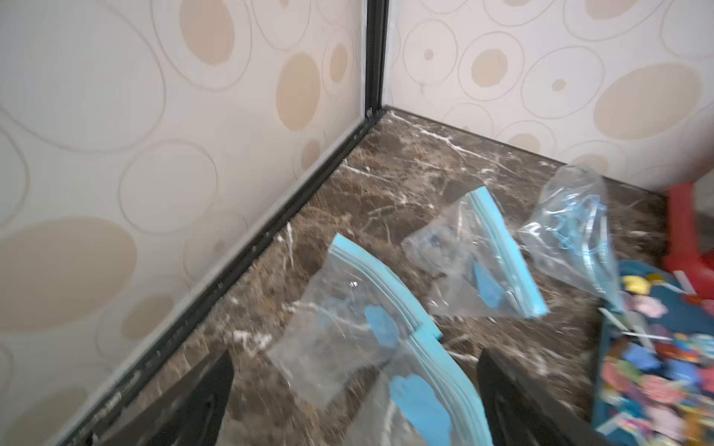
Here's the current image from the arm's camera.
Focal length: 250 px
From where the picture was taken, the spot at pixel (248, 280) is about 0.318 m away.
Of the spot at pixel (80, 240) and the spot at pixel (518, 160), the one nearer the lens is the spot at pixel (80, 240).
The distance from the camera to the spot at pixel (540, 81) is 0.404 m.
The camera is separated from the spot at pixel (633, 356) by 0.249 m.
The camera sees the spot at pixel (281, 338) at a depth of 0.278 m.
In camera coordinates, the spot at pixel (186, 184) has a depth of 0.281 m.
